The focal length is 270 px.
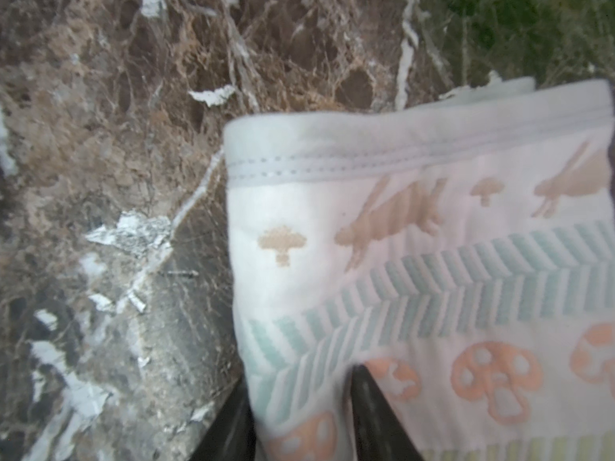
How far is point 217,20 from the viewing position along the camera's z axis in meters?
0.10

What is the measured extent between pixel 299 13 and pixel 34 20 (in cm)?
9.8

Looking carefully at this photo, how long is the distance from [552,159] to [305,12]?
106 millimetres

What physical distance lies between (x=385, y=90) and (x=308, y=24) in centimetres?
4.1

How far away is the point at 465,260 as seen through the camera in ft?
0.30

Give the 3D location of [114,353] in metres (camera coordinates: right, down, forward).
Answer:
(-0.067, 0.040, 0.093)

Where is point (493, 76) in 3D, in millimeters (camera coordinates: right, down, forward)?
(84, -66, 121)

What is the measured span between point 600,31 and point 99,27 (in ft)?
0.74

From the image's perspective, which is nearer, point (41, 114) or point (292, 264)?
point (292, 264)

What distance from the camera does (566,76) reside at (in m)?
0.13

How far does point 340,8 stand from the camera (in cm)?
11.3

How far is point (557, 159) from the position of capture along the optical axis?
0.09 m

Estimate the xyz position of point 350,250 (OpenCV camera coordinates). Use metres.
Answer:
(0.012, 0.005, 0.077)

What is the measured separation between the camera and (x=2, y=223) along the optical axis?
90 millimetres

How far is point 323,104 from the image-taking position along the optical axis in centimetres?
10.9

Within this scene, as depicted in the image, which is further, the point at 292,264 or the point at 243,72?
the point at 243,72

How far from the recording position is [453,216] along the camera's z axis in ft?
0.29

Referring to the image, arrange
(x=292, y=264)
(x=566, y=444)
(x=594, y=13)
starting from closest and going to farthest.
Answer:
(x=292, y=264) → (x=566, y=444) → (x=594, y=13)

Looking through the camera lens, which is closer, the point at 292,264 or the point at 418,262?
the point at 292,264

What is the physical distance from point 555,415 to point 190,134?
156mm

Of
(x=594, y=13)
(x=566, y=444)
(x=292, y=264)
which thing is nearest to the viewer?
(x=292, y=264)

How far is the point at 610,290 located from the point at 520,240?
0.04m

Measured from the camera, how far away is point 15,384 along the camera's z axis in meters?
0.09
